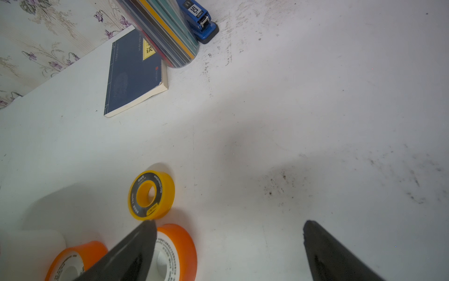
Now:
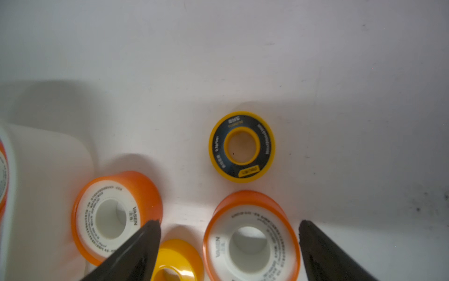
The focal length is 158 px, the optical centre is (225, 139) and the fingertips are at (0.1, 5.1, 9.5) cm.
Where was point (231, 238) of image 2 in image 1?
[153, 268]
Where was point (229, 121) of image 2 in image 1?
[138, 180]
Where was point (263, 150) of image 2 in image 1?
[158, 190]
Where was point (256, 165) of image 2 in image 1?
[156, 203]
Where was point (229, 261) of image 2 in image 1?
out of view
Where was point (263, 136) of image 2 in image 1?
[157, 181]
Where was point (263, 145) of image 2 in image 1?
[158, 187]
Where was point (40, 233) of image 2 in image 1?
out of view
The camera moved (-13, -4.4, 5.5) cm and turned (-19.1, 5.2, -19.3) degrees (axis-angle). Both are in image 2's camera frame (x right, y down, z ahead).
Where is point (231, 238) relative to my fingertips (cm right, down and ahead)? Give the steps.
In image 1: (153, 268)
Lens distortion: small
Corrected for the turn = (153, 268) rotated by (19.1, -5.2, 19.3) degrees = (122, 174)
Shift in x = 122 - 231 = -109 px
Pixels from centre = 122 - 225 = -103 px
Depth = (focal length * move right - pixels from centre * move ahead) / shift = (158 * (-13) - (-103) * 5.5) / (-109) = (-2054 - (-566.5)) / (-109) = -1487.5 / (-109) = 13.6 cm
Right of the camera: about 0.5 cm
Down from the camera: about 8.0 cm
Offset = (right, down, depth) - fingertips = (0.5, 8.0, 13.6) - (0.1, 5.1, 9.5) = (0.4, 2.9, 4.1) cm
Between the fingers? no
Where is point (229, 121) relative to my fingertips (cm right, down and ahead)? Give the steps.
In image 1: (138, 180)
Lens distortion: small
Corrected for the turn = (138, 180) rotated by (19.1, -5.2, 19.3) degrees = (118, 93)
Shift in x = 118 - 229 = -111 px
Pixels from centre = 118 - 225 = -107 px
Depth = (focal length * move right - pixels from centre * move ahead) / shift = (158 * (-13) - (-107) * 5.5) / (-111) = (-2054 - (-588.5)) / (-111) = -1465.5 / (-111) = 13.2 cm
Right of the camera = (x - centre x) * depth / focal length = (229 - 225) * 13.2 / 158 = 0.3 cm
Down from the camera = (y - centre y) * depth / focal length = (121 - 139) * 13.2 / 158 = -1.5 cm
Offset = (right, down, depth) - fingertips = (0.3, -1.5, 13.2) - (0.1, 5.1, 9.5) = (0.2, -6.6, 3.7) cm
Between the fingers? no
